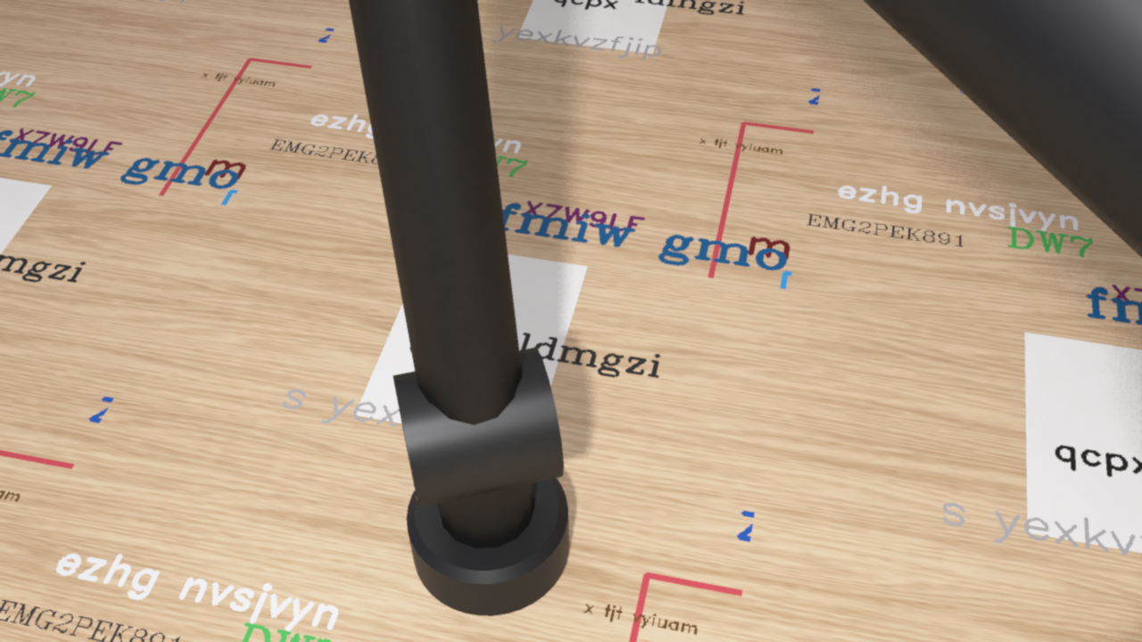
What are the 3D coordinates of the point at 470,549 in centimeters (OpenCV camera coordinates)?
(-4.3, 9.7, 54.1)

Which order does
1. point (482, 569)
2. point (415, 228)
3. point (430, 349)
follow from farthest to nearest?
point (482, 569) → point (430, 349) → point (415, 228)

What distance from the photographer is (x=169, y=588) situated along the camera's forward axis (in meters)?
0.571

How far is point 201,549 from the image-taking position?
0.584 metres

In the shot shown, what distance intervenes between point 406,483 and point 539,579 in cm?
9.4

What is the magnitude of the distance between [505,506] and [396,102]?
0.187 m

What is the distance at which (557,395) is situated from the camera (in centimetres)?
64.2

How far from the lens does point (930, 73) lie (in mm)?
814

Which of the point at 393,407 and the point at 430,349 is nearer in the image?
the point at 430,349

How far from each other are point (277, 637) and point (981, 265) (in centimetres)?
41.7

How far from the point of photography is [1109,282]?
0.688 m

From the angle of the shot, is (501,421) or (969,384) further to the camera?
(969,384)

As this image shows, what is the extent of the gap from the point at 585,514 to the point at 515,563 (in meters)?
0.066

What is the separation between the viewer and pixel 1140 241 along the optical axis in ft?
0.604

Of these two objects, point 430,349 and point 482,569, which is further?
point 482,569

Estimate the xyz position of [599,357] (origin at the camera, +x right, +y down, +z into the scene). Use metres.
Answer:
(0.015, 0.019, 0.658)

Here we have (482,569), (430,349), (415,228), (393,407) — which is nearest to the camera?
(415,228)

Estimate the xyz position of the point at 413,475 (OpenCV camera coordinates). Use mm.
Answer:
(-60, 59, 484)

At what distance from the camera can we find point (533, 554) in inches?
21.23

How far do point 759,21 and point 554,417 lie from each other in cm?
45.6

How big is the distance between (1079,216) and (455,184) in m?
0.441

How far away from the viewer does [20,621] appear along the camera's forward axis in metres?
0.561

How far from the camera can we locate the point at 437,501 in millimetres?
500
